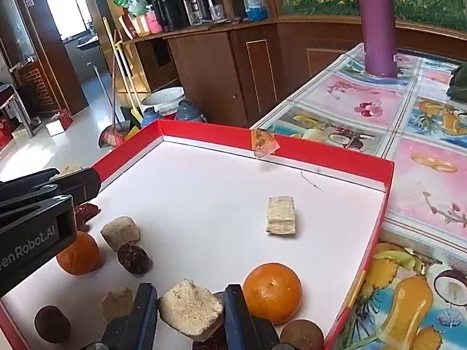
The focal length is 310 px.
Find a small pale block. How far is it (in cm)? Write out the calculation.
Position in the image: (281, 218)
Edge pixels: (280, 196), (280, 234)
Span in pixels = 234 - 196 = 38 px
Physical span ≈ 2.5 cm
Depth = focal length × physical span / span in pixels = 310 × 2.5 / 38 = 20.4 cm
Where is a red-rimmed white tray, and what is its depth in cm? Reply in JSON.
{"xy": [194, 187], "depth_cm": 27.6}
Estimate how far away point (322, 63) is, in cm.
121.0
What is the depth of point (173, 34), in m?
1.426
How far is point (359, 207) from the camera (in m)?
0.209
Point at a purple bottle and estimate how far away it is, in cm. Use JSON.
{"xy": [370, 1], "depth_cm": 34.4}
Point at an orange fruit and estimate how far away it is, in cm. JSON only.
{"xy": [272, 288], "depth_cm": 14.9}
